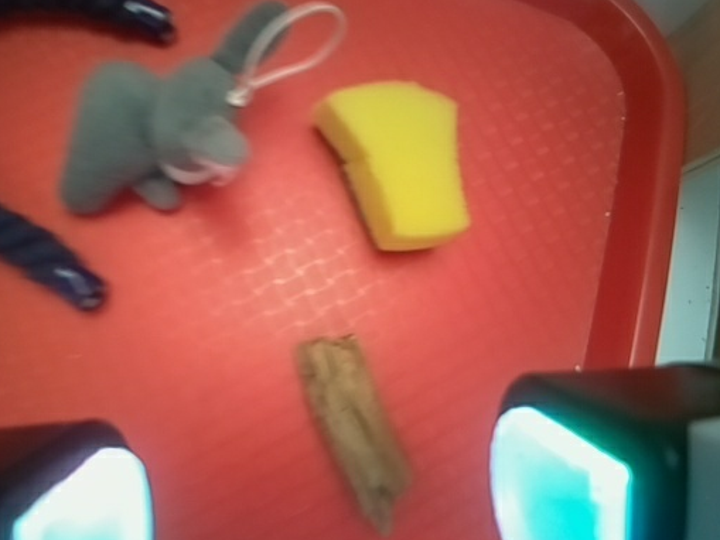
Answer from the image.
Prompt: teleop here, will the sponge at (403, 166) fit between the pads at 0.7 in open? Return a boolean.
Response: False

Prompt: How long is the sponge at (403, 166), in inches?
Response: 2.1 in.

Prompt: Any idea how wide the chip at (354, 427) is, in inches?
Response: 0.8 in.

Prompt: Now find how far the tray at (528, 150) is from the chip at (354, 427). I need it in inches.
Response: 5.1 in.

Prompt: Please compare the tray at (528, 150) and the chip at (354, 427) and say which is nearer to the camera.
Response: The chip.

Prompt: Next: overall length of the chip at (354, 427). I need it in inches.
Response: 2.4 in.

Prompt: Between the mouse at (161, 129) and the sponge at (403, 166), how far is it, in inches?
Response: 2.9 in.

